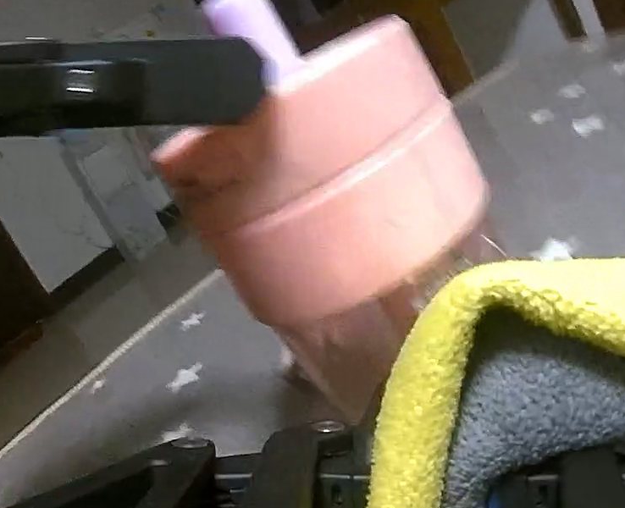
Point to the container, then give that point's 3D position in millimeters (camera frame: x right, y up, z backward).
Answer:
[348, 186], at (9, 17, -158)

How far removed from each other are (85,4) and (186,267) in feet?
6.918

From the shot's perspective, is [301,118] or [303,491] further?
[301,118]

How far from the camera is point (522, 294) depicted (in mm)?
91

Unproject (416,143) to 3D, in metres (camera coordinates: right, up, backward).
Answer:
(0.027, 0.029, -0.163)

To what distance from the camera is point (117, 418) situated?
398 millimetres

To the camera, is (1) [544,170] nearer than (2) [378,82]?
No

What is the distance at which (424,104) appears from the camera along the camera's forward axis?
6.67 inches

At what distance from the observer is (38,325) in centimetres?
421.7

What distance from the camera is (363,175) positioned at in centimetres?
15.8

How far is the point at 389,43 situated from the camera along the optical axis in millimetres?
162

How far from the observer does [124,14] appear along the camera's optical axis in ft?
13.599

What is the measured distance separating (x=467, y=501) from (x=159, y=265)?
153.15 inches

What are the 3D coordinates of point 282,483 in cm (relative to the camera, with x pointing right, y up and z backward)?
(-0.5, -3.1, -8.1)

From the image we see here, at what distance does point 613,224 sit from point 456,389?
0.737ft

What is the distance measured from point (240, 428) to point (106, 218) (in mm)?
4220

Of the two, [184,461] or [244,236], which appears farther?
[244,236]

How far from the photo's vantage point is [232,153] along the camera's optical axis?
0.160m
